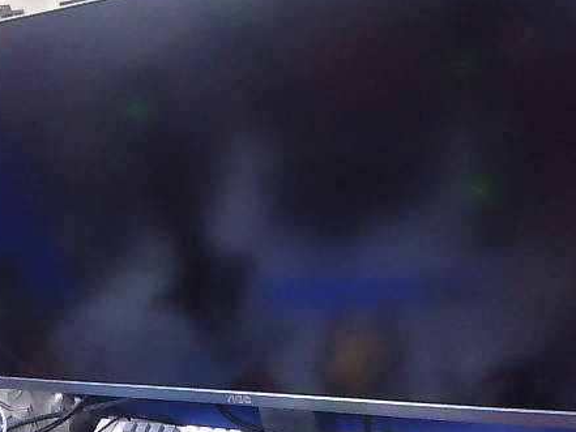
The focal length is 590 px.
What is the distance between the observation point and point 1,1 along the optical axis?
19.141ft

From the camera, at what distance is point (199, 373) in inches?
21.79

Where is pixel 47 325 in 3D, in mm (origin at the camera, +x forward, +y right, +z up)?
(574, -237, -108)

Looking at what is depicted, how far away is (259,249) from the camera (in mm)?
478

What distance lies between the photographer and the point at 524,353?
0.46 m

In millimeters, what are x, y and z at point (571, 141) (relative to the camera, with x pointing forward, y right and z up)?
(386, 178, 47)

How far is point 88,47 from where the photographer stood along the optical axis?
0.43 m

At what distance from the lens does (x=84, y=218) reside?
19.90 inches

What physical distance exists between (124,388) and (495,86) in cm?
43.7

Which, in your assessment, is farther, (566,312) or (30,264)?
(30,264)

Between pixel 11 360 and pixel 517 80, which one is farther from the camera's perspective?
pixel 11 360

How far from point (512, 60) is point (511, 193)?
8.9 centimetres

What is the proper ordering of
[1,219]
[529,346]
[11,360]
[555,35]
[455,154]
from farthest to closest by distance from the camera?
[11,360], [1,219], [529,346], [455,154], [555,35]

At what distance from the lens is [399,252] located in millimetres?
449

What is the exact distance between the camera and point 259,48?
40.6 centimetres

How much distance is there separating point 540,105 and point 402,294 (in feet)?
0.55

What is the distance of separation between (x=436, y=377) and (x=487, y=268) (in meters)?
0.11

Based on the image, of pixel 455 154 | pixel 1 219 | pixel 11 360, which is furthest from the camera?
pixel 11 360

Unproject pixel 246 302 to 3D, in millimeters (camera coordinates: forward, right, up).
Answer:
(504, -36, -74)

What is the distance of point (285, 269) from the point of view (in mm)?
480

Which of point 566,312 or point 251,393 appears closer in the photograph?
point 566,312

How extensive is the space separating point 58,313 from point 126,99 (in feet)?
0.78

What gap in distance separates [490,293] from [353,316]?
4.20 inches
